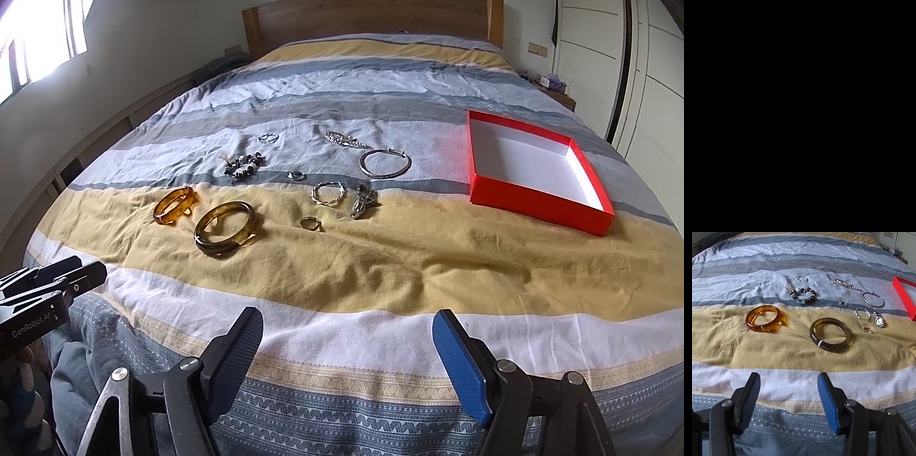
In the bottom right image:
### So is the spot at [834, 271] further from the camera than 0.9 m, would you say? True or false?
False.

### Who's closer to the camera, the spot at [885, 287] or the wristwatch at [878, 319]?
The wristwatch at [878, 319] is the nearer one.

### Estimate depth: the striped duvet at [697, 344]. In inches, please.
It's roughly 9.2 in from the lens.

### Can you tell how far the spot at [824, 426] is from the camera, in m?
It's roughly 0.157 m from the lens.

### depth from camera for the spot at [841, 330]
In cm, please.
About 27.1 cm.

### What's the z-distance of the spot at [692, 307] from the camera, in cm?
Approximately 30.3 cm.

